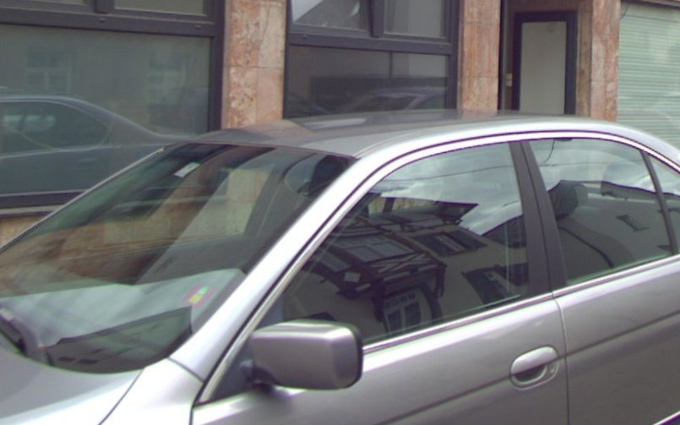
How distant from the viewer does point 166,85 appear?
5.71 m

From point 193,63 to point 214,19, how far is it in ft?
1.06

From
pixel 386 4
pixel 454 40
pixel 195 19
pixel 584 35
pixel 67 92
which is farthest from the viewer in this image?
pixel 584 35

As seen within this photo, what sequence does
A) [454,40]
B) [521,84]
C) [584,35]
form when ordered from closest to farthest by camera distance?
1. [454,40]
2. [584,35]
3. [521,84]

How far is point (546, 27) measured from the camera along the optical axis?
8.54 metres

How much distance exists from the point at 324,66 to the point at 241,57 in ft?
2.54

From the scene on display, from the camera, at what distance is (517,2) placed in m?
8.53

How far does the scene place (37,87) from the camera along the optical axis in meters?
5.13

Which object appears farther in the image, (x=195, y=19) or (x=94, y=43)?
(x=195, y=19)

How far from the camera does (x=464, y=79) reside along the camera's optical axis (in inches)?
275

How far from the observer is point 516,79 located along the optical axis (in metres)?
8.61

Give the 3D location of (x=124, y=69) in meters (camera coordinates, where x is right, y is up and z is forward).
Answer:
(-1.37, 0.88, 5.42)

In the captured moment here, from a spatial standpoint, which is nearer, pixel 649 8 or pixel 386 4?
pixel 386 4

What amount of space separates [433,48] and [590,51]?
2048 mm

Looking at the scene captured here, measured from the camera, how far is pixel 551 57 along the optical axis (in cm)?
854

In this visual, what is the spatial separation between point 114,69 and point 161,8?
0.49m

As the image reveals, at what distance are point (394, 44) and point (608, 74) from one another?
2.70 m

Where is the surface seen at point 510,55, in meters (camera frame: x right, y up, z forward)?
(1.82, 1.59, 8.68)

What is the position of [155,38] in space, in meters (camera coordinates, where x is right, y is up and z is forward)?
(-1.21, 1.10, 5.51)

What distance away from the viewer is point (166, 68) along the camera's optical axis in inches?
224

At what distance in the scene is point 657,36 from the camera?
28.8 feet

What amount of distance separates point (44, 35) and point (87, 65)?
1.02 ft

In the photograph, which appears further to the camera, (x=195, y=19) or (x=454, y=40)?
(x=454, y=40)
